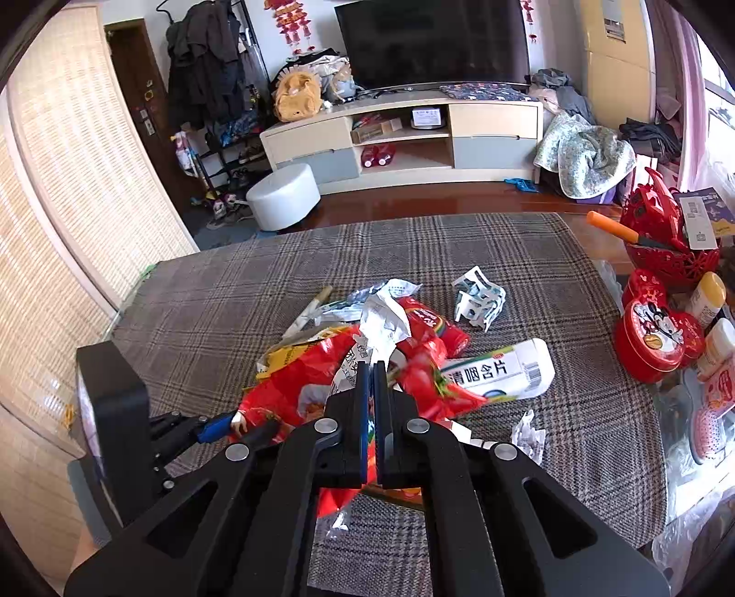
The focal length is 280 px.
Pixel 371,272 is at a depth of sixteen inches.
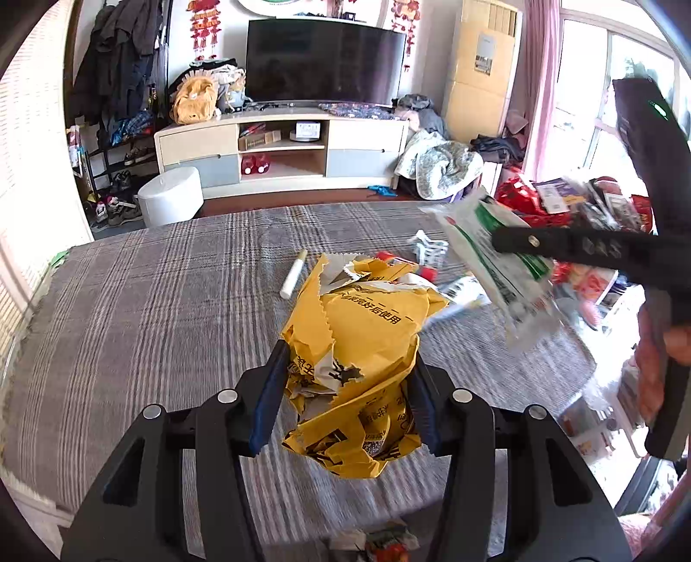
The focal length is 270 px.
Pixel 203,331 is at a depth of eleven inches.
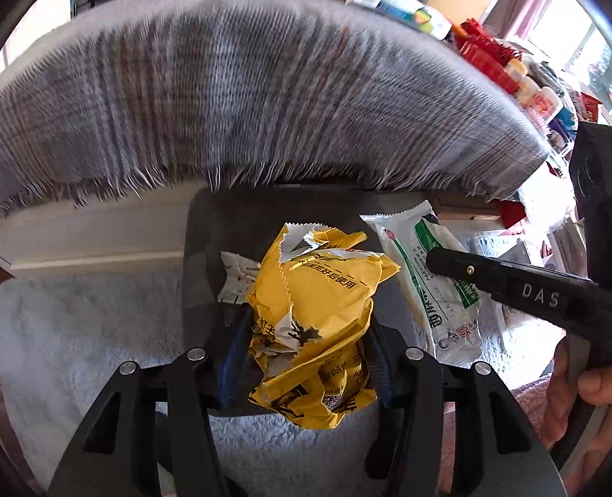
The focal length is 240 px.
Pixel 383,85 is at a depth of five inches.
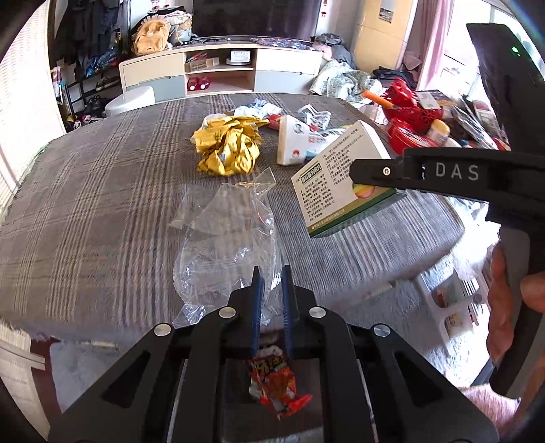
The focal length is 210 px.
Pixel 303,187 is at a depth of eight inches.
